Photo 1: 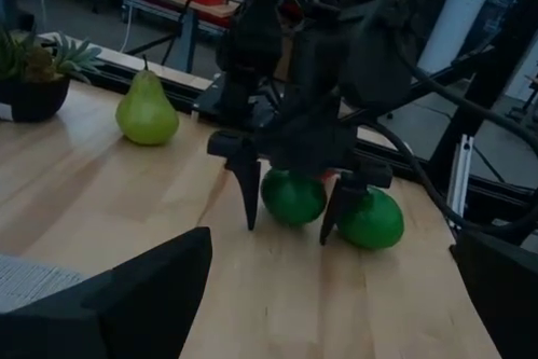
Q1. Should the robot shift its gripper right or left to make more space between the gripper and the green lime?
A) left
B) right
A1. A) left

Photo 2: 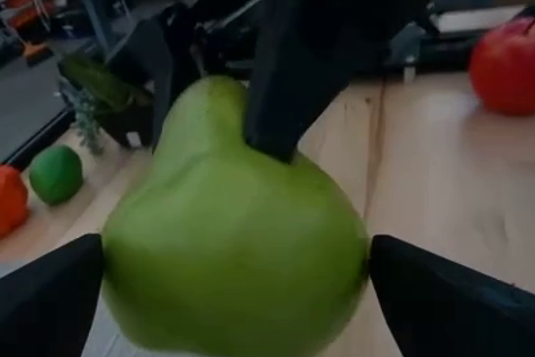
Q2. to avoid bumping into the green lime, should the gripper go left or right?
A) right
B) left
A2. A) right

